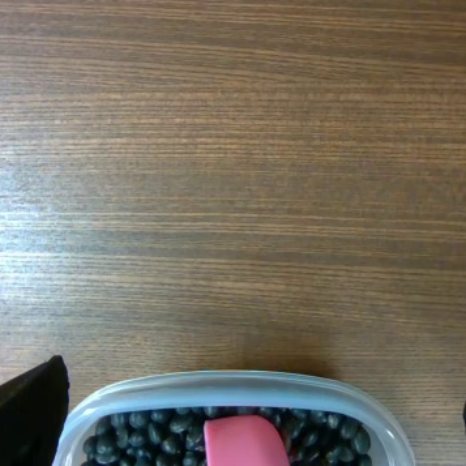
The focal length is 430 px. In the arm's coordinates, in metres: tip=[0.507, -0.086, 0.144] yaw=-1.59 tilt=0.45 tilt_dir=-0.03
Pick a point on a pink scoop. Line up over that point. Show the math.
Pink scoop: at (244, 444)
Spot straight below the gripper: (272, 296)
Offset right in the image ≈ -0.011 m
Offset up in the image ≈ -0.058 m
Image right, in the arm's axes = (cos(yaw), sin(yaw)) = (cos(-1.59), sin(-1.59)) = (-0.019, -1.000)
Image up, in the arm's axes = (-sin(yaw), cos(yaw)) = (1.000, -0.019)
Move = offset right × image right + offset up × image up = -0.011 × (-0.019, -1.000) + (-0.058) × (1.000, -0.019) = (-0.058, 0.012) m
Target = tip + move = (0.507, -0.086) + (-0.058, 0.012) = (0.449, -0.074) m
Length of the move = √((-0.058)² + 0.012²) = 0.059 m
Lined up to begin with (within 0.02 m)? 0.059 ≥ 0.02, so no
